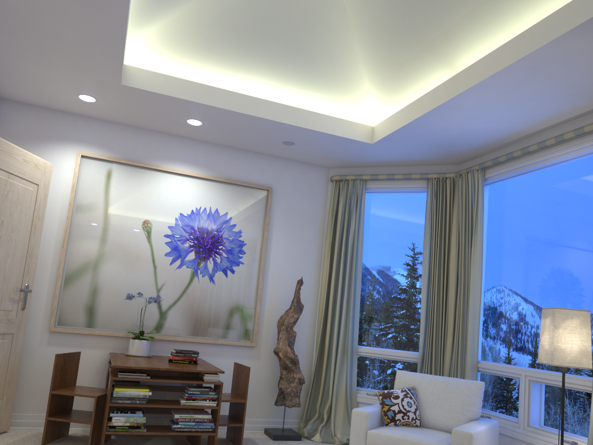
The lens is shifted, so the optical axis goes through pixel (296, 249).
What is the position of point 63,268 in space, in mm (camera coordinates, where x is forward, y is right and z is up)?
(4076, -1853, -147)

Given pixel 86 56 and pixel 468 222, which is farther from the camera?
pixel 468 222

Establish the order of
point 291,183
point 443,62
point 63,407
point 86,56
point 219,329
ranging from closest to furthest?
point 86,56 < point 443,62 < point 63,407 < point 219,329 < point 291,183

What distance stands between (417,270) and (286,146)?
162 centimetres

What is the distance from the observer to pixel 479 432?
310 centimetres

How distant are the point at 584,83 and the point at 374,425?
8.07 feet

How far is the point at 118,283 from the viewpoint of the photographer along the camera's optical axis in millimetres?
4217

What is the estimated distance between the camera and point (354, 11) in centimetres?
354

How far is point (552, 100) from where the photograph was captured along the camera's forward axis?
320cm

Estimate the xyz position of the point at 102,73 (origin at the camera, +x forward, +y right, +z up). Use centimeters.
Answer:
(342, -129, 118)

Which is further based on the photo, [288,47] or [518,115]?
[288,47]

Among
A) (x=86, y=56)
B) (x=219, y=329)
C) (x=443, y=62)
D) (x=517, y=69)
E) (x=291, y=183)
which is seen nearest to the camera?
(x=517, y=69)

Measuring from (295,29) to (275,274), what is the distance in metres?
2.10

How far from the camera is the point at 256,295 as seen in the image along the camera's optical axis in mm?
4628

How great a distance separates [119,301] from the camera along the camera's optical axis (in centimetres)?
420

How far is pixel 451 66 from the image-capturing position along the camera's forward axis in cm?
342

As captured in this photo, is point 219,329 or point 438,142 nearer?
point 438,142

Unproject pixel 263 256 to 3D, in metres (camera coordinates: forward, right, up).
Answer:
(4.67, -0.30, -0.06)

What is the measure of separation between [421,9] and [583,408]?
104 inches

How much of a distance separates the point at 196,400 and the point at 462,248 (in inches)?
95.9

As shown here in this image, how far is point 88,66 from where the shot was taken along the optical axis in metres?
3.35

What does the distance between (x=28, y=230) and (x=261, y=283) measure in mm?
1917

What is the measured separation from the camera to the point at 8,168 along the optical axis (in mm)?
3531
